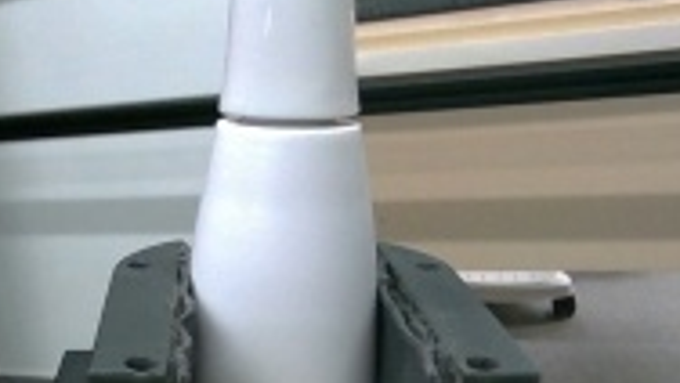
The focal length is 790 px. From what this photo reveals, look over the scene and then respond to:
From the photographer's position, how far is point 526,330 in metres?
1.74

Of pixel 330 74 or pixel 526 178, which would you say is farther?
pixel 526 178

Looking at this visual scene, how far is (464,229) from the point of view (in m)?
1.34

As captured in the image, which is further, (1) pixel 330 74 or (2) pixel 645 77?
(2) pixel 645 77

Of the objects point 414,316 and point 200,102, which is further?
point 200,102

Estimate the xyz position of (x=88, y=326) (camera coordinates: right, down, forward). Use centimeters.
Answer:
(-50.1, 26.9, 149.8)

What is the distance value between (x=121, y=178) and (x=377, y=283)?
4.456ft

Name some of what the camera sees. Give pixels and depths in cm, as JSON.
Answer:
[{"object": "handle", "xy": [280, 352], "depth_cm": 9.0}]

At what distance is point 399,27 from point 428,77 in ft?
1.15

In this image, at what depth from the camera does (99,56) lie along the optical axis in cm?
139.0

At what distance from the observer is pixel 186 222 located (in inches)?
55.05

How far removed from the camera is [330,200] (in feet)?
0.30

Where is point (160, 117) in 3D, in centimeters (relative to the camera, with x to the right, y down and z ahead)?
(-24.1, -9.9, 104.2)

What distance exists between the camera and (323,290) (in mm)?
91

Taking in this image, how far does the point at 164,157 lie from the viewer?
4.500 ft

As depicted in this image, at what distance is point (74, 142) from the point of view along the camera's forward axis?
1.39 m

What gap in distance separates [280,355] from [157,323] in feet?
0.05

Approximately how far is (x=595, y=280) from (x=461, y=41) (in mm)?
989
